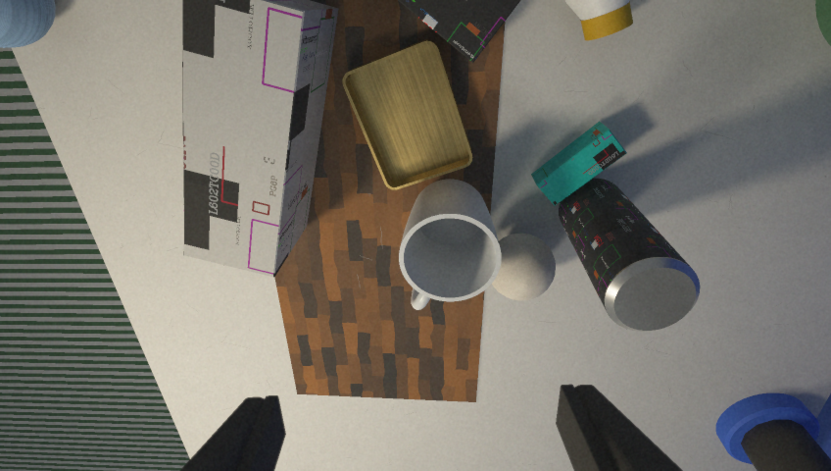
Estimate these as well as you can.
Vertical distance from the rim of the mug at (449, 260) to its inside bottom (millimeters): 73 millimeters
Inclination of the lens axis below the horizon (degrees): 62°
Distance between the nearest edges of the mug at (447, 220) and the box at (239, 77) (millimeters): 84 millimeters
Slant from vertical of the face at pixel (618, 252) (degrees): 0°
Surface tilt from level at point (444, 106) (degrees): 0°
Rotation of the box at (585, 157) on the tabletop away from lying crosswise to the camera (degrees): 43°
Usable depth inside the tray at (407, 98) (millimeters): 15 millimeters
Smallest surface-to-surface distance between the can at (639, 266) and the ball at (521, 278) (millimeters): 18 millimeters
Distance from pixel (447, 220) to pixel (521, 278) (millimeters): 81 millimeters
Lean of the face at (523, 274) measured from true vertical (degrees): 70°
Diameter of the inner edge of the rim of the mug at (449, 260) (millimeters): 66 millimeters
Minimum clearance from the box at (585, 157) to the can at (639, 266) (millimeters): 5 millimeters
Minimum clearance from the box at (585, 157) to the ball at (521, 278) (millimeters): 30 millimeters
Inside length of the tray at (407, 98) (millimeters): 93 millimeters
